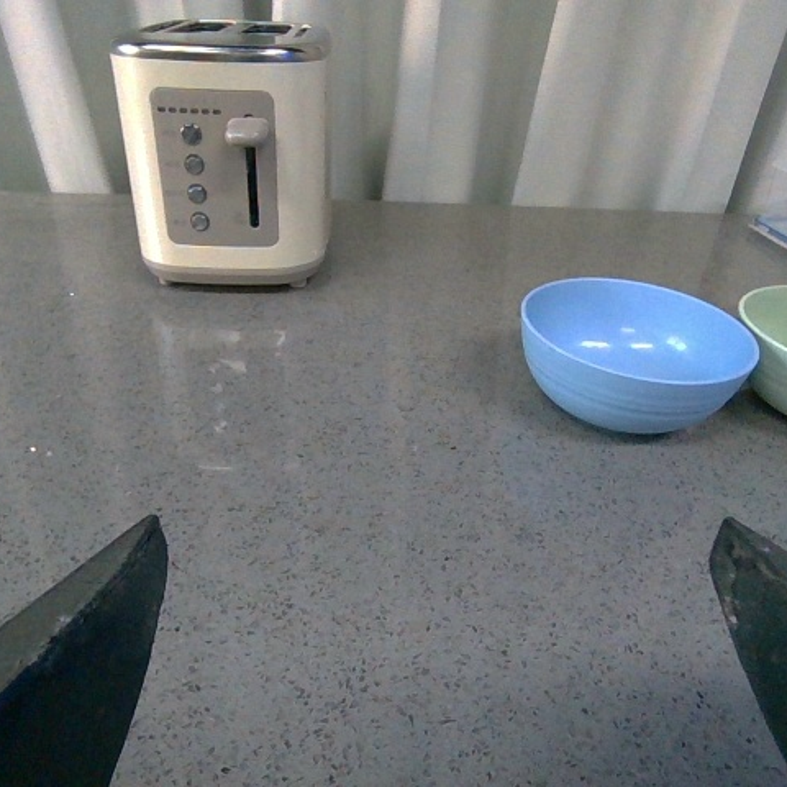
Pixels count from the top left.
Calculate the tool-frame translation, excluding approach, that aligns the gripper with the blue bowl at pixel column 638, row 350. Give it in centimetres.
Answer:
17.2 centimetres to the right / 12.0 centimetres down
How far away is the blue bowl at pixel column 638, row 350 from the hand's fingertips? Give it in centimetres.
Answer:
38.5 centimetres
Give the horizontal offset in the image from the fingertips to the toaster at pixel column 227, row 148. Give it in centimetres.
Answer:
11.0 centimetres to the left
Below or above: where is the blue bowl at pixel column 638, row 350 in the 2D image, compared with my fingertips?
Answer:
above
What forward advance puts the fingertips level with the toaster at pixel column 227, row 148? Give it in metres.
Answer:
0.413 metres
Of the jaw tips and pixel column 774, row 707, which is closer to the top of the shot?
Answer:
the jaw tips
